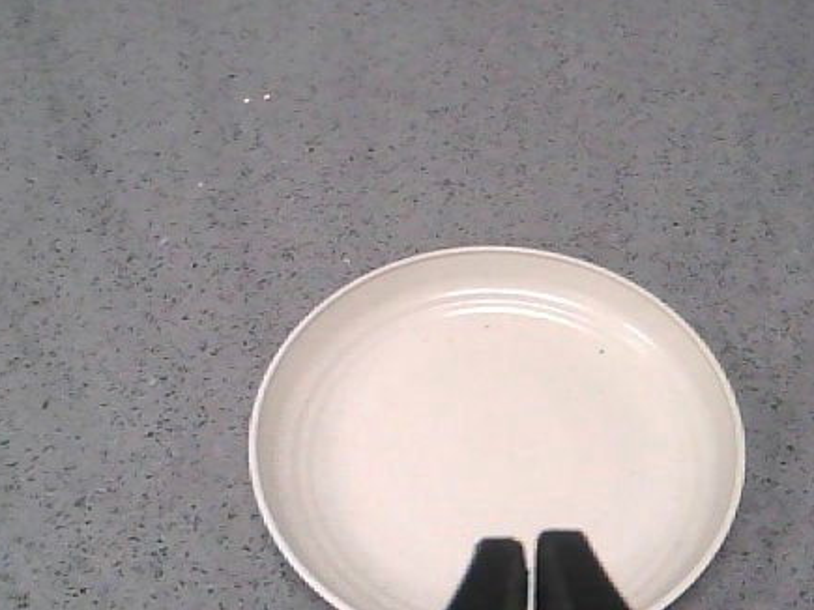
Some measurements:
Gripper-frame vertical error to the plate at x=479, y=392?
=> 88mm down
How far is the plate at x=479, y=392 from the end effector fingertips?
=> 284mm
